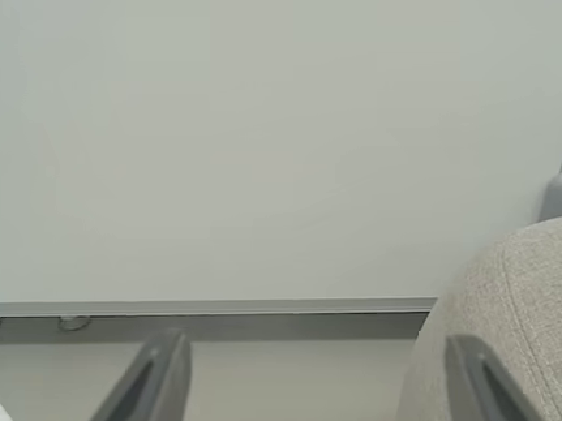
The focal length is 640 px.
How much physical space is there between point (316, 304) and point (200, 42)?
12.51 inches

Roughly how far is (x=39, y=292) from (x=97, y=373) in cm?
11.6

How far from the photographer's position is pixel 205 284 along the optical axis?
28.58 inches

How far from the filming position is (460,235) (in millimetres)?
689

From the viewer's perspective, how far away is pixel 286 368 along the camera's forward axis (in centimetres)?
74.3

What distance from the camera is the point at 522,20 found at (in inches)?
22.85

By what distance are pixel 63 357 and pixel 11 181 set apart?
0.236 m

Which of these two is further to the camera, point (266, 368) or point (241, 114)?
point (266, 368)

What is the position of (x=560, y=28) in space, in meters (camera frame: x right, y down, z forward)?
(0.248, -0.160, 0.583)

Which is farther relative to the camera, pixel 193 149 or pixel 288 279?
pixel 288 279

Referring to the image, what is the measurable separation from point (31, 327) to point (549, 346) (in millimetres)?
698

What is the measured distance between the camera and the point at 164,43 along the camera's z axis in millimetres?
592

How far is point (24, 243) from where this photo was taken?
0.696 meters

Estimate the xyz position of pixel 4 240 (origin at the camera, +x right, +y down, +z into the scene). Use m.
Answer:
(-0.299, 0.034, 0.694)

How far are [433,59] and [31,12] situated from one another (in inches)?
14.01

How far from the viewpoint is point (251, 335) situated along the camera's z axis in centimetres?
79.7

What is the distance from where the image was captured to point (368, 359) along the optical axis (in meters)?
0.751

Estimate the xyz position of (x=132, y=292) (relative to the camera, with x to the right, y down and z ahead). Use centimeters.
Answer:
(-17.1, 9.6, 73.2)

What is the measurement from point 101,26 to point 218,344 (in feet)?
1.278

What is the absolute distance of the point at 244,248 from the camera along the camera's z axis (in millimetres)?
699
